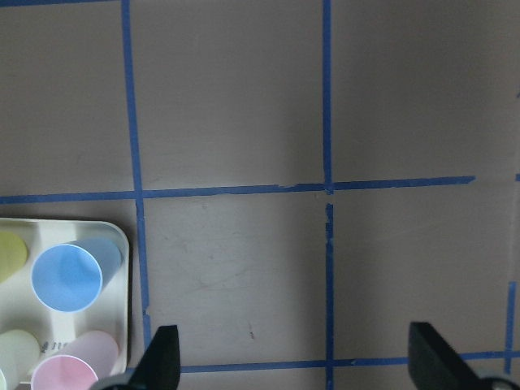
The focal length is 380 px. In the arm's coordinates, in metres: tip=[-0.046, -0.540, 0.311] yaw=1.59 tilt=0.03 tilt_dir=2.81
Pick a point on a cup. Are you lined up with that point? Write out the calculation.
Cup: pixel (73, 271)
Where the gripper would land: (271, 221)
Offset right in the image ≈ -0.241 m
Offset up in the image ≈ -0.051 m
Image right, in the arm's axes = (cos(yaw), sin(yaw)) = (cos(1.59), sin(1.59)) = (-0.019, 1.000)
Image up, in the arm's axes = (-sin(yaw), cos(yaw)) = (-1.000, -0.019)
Move = offset right × image right + offset up × image up = -0.241 × (-0.019, 1.000) + (-0.051) × (-1.000, -0.019) = (0.056, -0.240) m
Target = tip + move = (-0.046, -0.540) + (0.056, -0.240) = (0.010, -0.780) m
Distance to move = √(0.056² + (-0.240)²) = 0.246 m
Lined up (within 0.02 m)? 0.246 ≥ 0.02, so no
